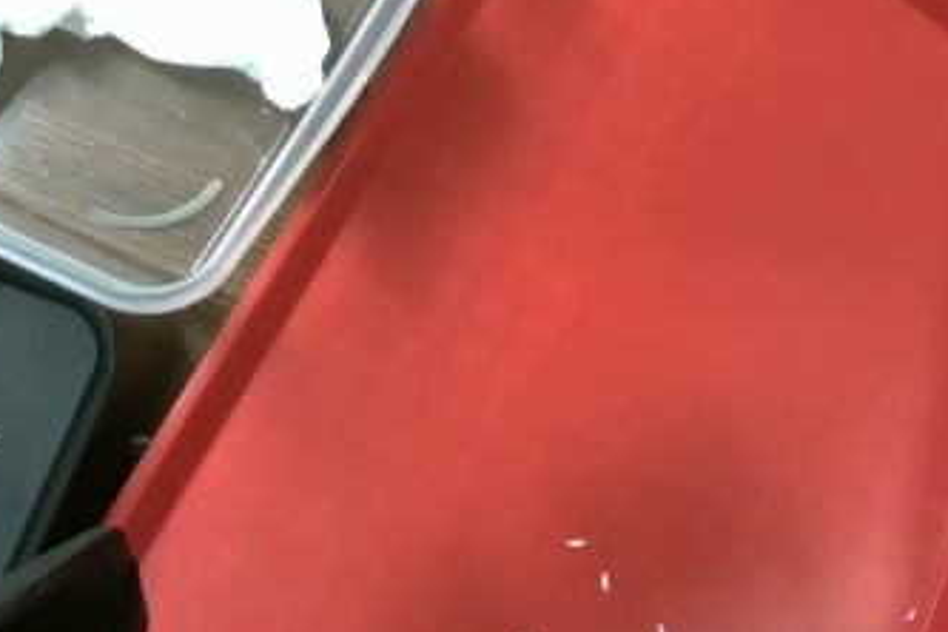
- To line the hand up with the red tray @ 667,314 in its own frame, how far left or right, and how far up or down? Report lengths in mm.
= 26 right; 98 down
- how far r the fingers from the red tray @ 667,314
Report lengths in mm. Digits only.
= 245
